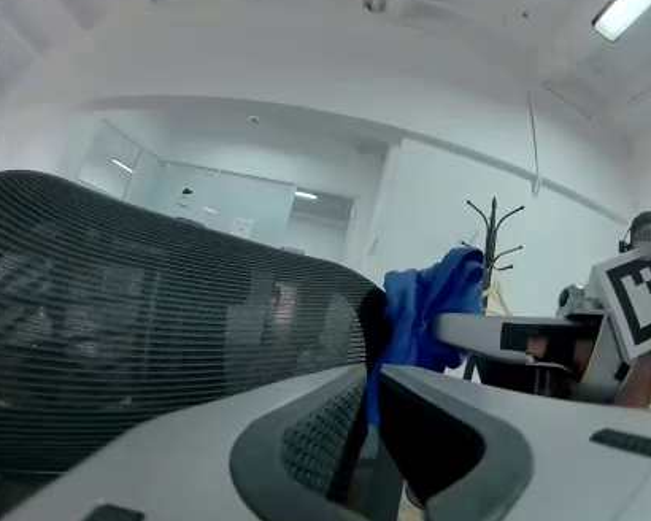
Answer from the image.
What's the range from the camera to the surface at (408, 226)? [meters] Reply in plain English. The camera sees the surface at (408, 226) at a depth of 1.349 meters.
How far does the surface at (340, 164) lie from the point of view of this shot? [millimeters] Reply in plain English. The surface at (340, 164) appears at a camera distance of 3414 millimeters.
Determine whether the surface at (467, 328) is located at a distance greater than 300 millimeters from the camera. No.
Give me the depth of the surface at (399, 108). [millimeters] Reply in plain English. The surface at (399, 108) has a depth from the camera of 1375 millimeters.
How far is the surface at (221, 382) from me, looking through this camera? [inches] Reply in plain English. Along the camera's viewing axis, the surface at (221, 382) is 6.3 inches out.
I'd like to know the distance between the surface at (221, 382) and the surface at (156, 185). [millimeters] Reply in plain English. The estimated distance from the surface at (156, 185) to the surface at (221, 382) is 4672 millimeters.
